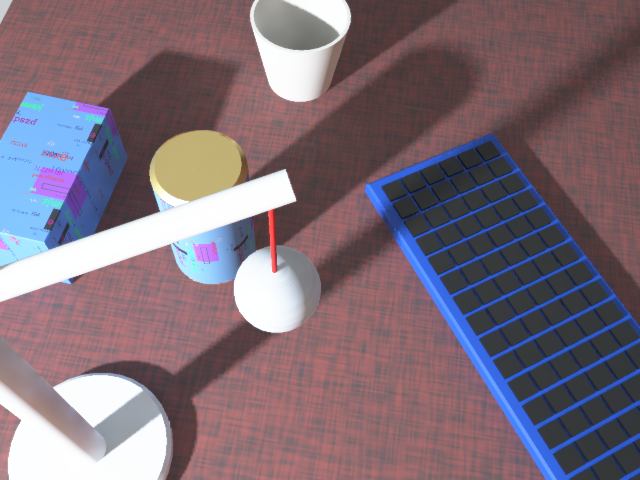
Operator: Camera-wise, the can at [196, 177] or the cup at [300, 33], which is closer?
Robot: can
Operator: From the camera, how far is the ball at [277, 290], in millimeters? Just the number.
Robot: 324
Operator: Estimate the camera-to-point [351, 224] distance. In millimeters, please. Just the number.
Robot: 594
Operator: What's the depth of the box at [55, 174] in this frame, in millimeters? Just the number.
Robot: 526
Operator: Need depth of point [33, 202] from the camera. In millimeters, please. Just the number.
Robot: 514
